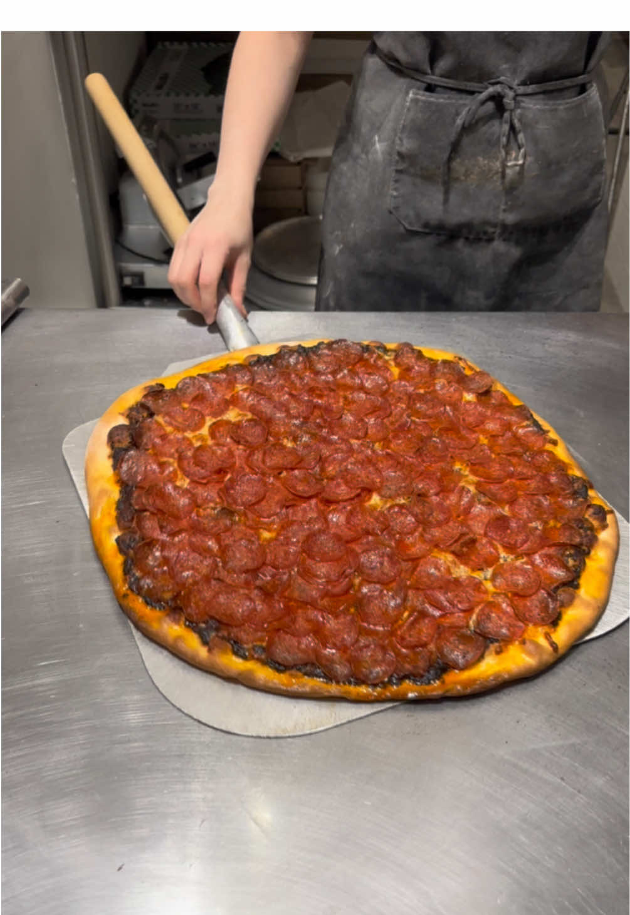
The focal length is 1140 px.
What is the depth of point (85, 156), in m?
1.933
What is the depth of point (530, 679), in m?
1.120
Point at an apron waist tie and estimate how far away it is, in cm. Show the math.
Location: (480, 99)
Edges: (375, 52), (590, 81)
Apparent size = √((590 - 375)² + (81 - 52)²) = 217 px
Actual size ≈ 26.7 cm
Distance from the camera = focal length · actual size / apparent size = 1140 · 26.7 / 217 = 140.3 cm
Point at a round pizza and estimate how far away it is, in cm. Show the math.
Location: (346, 522)
Edges: (86, 478), (614, 563)
Apparent size = √((614 - 86)² + (563 - 478)²) = 535 px
Actual size ≈ 54.7 cm
Distance from the camera = focal length · actual size / apparent size = 1140 · 54.7 / 535 = 116.6 cm
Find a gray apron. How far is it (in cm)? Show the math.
Location: (470, 178)
Edges: (360, 309), (585, 32)
Apparent size = √((585 - 360)² + (309 - 32)²) = 357 px
Actual size ≈ 46.2 cm
Distance from the camera = focal length · actual size / apparent size = 1140 · 46.2 / 357 = 147.5 cm
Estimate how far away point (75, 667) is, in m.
1.123
